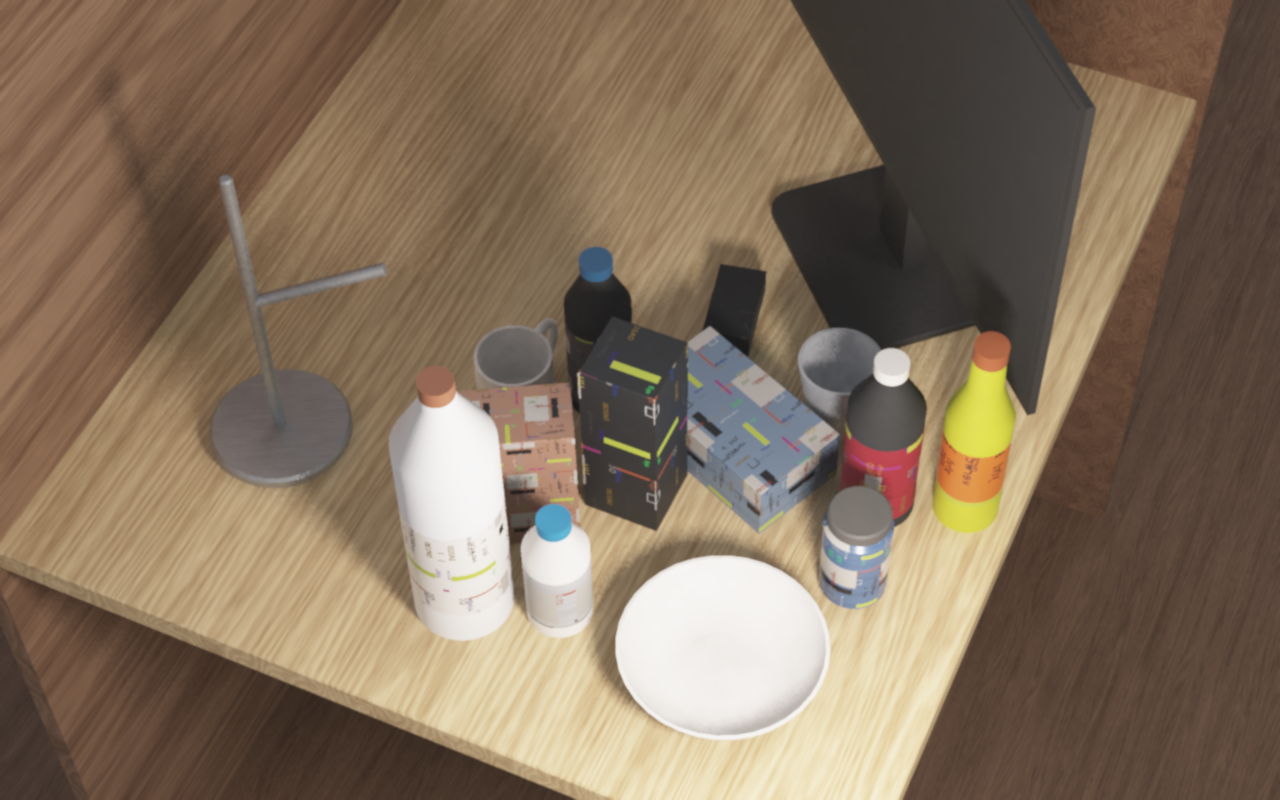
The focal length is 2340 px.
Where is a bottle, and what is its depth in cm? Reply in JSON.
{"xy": [976, 441], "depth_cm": 199.2}
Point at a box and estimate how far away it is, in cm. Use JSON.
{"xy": [736, 304], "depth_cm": 222.9}
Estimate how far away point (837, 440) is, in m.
2.096
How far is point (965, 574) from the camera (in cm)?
207.3
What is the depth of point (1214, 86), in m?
3.496
